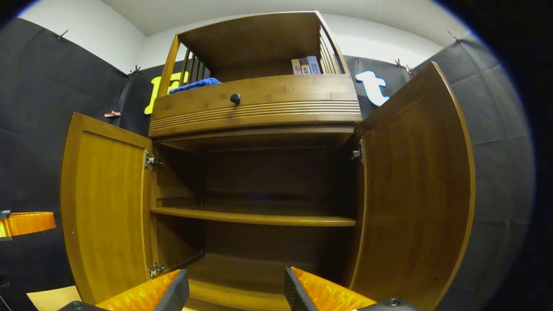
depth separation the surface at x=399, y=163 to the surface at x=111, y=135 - 92mm.
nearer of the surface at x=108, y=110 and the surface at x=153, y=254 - The surface at x=153, y=254.
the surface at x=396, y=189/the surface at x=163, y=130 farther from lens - The surface at x=163, y=130.
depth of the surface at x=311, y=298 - 89mm.
